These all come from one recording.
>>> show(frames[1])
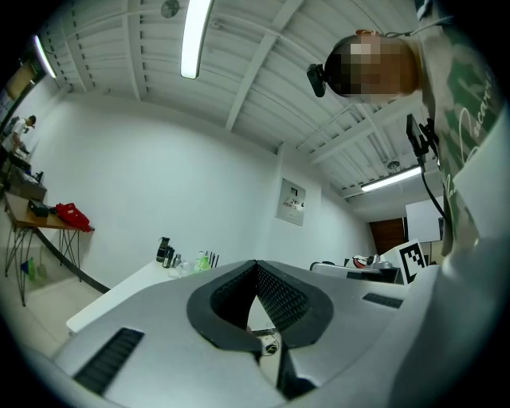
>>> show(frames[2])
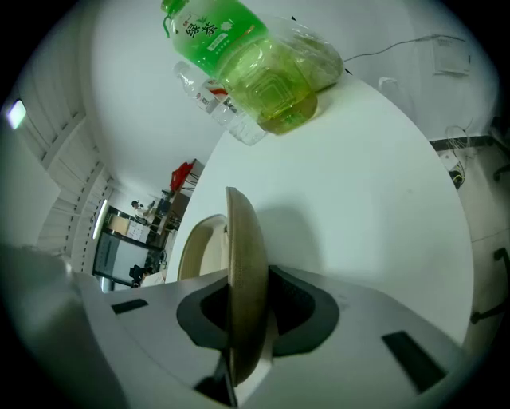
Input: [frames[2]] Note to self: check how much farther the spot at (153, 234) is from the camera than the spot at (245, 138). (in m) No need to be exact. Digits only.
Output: 3.2
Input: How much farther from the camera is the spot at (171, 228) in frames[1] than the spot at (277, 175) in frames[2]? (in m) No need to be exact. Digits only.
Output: 1.0
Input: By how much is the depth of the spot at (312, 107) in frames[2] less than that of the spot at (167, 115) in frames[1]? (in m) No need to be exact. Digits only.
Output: 1.2
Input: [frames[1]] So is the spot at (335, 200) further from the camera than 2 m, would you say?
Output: Yes
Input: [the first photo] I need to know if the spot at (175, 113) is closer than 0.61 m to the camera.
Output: No
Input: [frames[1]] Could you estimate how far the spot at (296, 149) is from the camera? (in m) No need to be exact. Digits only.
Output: 2.0
